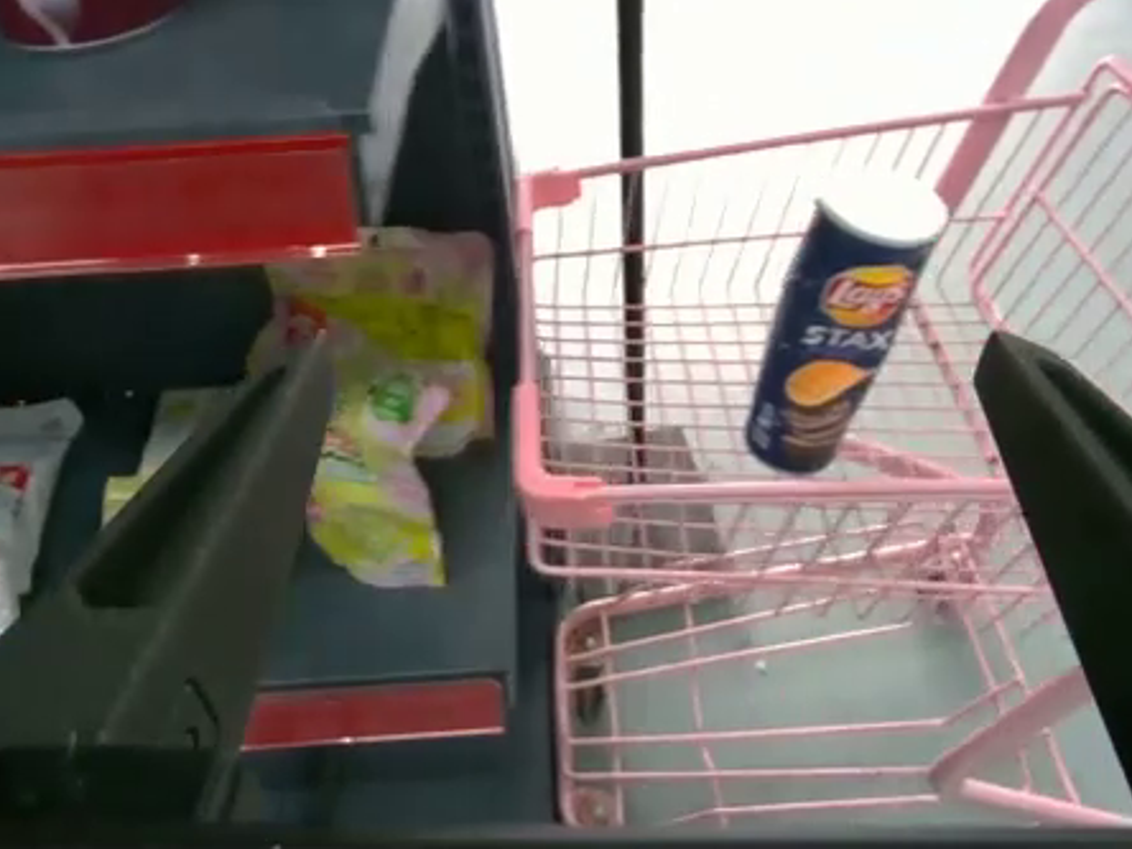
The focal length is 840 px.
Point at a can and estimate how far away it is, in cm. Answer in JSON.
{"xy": [878, 225], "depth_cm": 43.6}
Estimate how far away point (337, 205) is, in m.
0.267
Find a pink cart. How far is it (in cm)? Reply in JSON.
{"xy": [822, 666], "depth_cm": 101.6}
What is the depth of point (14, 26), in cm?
30.1
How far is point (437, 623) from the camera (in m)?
0.579
